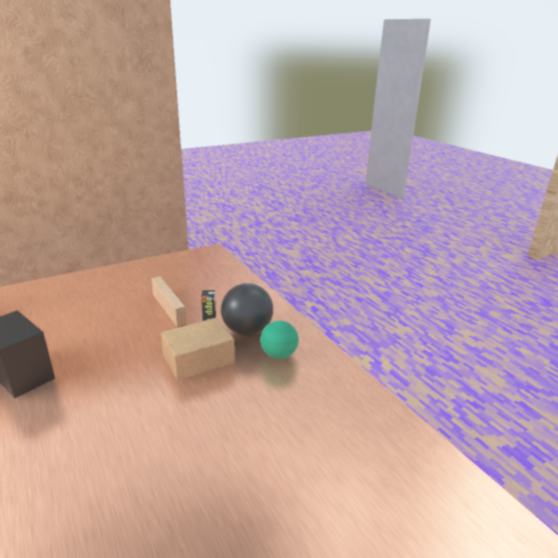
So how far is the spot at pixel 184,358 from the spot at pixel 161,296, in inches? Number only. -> 6
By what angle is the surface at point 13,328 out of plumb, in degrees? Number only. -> 90
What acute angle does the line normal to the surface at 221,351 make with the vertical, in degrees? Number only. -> 90
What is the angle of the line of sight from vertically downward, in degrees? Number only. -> 62
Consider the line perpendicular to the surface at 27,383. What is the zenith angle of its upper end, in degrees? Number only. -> 90
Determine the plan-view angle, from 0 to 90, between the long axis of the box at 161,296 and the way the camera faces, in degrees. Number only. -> 32
